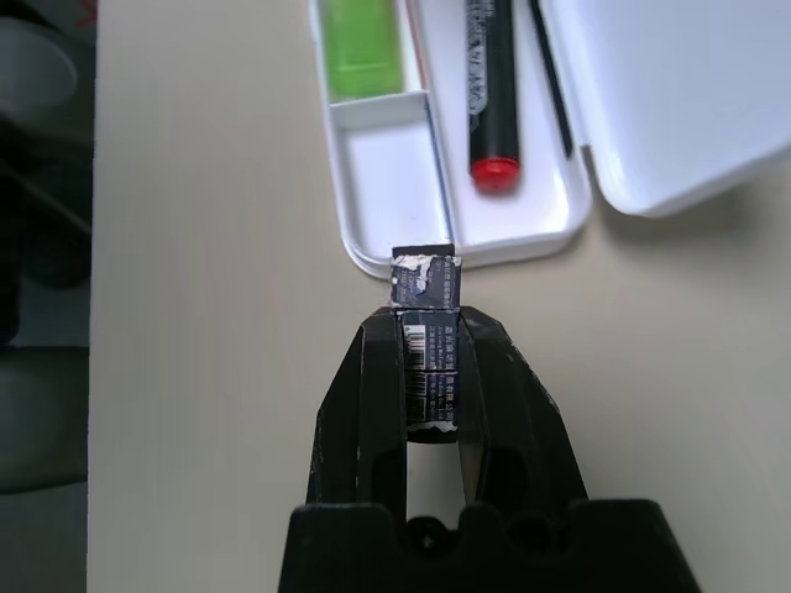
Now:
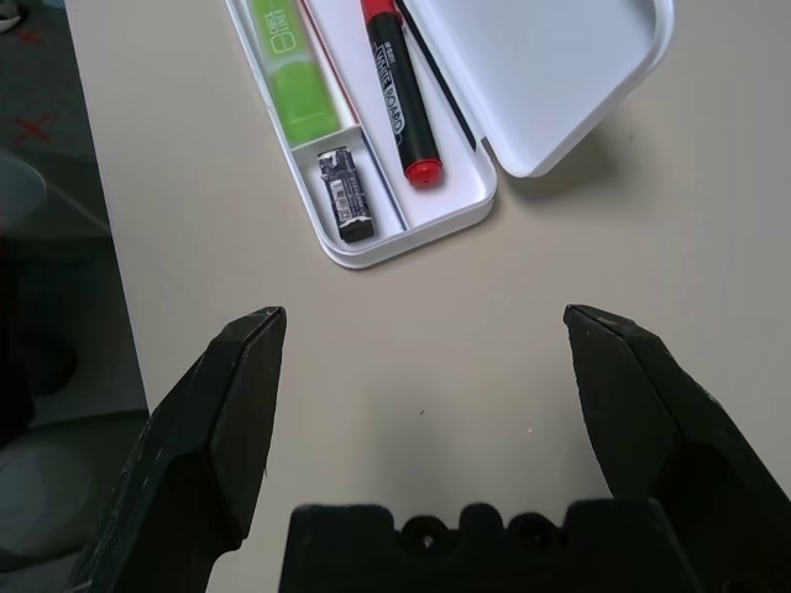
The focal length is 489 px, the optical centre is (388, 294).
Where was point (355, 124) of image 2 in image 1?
[420, 88]
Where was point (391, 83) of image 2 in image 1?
[481, 44]
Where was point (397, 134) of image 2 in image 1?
[472, 114]
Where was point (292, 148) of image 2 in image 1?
[333, 104]
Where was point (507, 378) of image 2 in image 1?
hidden
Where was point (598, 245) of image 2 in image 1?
[697, 317]
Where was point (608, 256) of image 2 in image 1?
[707, 335]
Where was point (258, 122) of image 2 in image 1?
[300, 59]
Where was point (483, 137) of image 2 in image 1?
[585, 145]
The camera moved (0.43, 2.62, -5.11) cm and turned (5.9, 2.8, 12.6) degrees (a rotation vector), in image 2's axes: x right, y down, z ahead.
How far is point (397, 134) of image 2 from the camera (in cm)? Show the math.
In image 1: (472, 114)
Lens distortion: small
Corrected for the turn = (472, 114) rotated by (-5.9, -2.8, -12.6) degrees = (411, 159)
Shift in y = 159 - 134 = 25 px
Pixels from centre = 159 - 294 = -135 px
Depth = (focal length * move down - pixels from centre * move ahead) / shift = (489 * 2.62 - (-135) * (-5.11)) / 25 = (1281.18 - 689.85) / 25 = 591.33 / 25 = 23.7 cm
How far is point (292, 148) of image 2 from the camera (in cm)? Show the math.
In image 1: (333, 104)
Lens distortion: small
Corrected for the turn = (333, 104) rotated by (-5.9, -2.8, -12.6) degrees = (277, 177)
Shift in y = 177 - 148 = 29 px
Pixels from centre = 177 - 294 = -117 px
Depth = (focal length * move down - pixels from centre * move ahead) / shift = (489 * 2.62 - (-117) * (-5.11)) / 29 = (1281.18 - 597.87) / 29 = 683.31 / 29 = 23.6 cm
